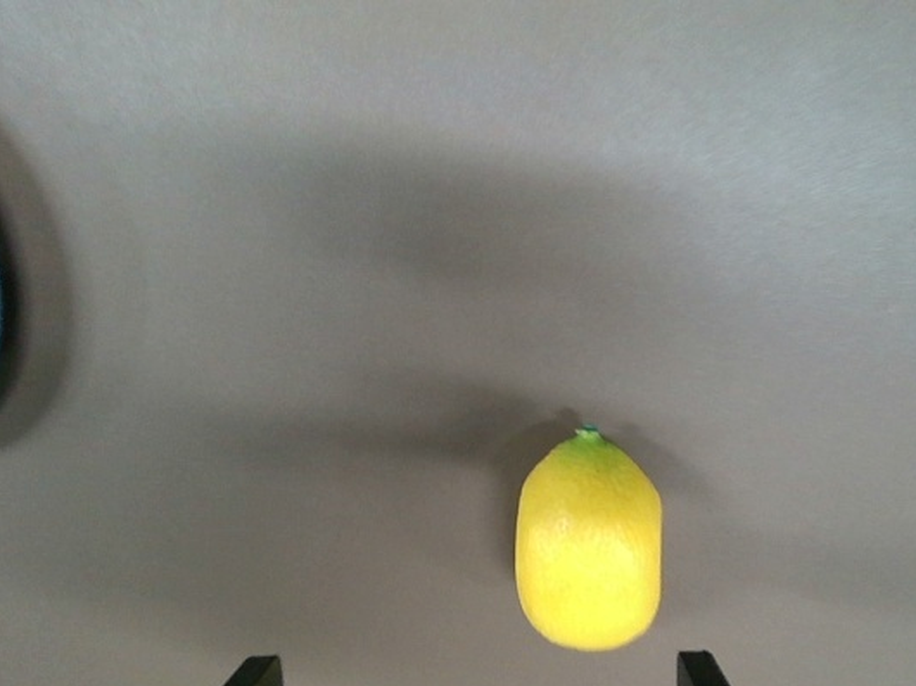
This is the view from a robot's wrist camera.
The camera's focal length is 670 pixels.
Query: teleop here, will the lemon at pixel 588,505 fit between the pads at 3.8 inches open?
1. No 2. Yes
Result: 2
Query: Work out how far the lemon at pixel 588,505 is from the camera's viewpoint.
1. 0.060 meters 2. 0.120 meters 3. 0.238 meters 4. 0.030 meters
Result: 3
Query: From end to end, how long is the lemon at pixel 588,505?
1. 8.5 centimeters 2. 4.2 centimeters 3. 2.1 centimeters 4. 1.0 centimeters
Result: 1
